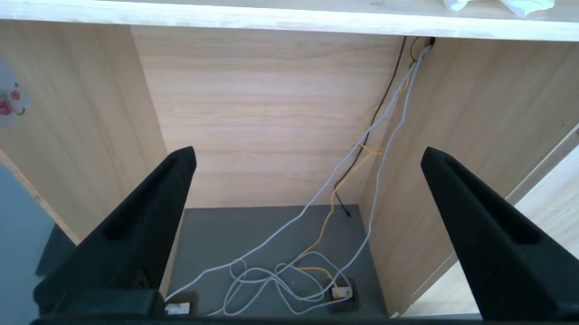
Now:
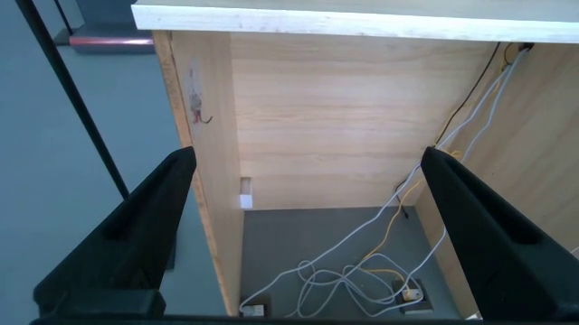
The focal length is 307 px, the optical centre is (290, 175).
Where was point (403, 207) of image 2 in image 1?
[343, 205]
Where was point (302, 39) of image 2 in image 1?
[205, 35]
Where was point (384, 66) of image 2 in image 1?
[295, 62]
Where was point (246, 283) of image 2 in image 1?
[174, 281]
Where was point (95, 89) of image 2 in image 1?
hidden
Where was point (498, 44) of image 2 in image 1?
[404, 41]
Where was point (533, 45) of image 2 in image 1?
[434, 42]
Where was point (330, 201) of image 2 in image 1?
[271, 199]
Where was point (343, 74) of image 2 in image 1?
[255, 70]
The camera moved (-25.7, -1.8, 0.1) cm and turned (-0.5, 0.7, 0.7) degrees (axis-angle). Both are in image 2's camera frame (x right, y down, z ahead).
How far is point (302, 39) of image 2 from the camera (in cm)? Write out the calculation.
Match in image 1: (205, 35)
Lens distortion: small
Corrected for the turn = (205, 35) rotated by (0.5, -0.7, -0.7) degrees = (199, 32)
Parallax in x = 199 - 302 = -103 px
Pixels from centre = 199 - 290 = -91 px
Depth = (focal length * move right - pixels from centre * move ahead) / parallax = (307 * (-25.7) - (-91) * 0.1) / (-103) = (-7889.9 - (-9.1)) / (-103) = -7880.8 / (-103) = 76.5 cm
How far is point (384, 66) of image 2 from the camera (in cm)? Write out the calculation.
Match in image 1: (295, 62)
Lens distortion: small
Corrected for the turn = (295, 62) rotated by (0.5, -0.7, -0.7) degrees = (290, 59)
Parallax in x = 290 - 384 = -94 px
Pixels from centre = 290 - 290 = 0 px
Depth = (focal length * move right - pixels from centre * move ahead) / parallax = (307 * (-25.7) - 0 * 0.1) / (-94) = (-7889.9 - 0) / (-94) = -7889.9 / (-94) = 83.9 cm
